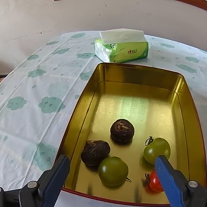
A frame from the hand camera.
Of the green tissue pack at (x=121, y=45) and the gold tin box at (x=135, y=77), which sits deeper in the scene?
the green tissue pack
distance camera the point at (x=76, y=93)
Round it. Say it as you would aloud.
twenty-eight centimetres
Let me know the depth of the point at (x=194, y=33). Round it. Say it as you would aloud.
sixty centimetres
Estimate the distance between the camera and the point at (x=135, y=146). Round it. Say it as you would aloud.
nineteen centimetres
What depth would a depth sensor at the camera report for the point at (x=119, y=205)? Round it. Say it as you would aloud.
thirteen centimetres
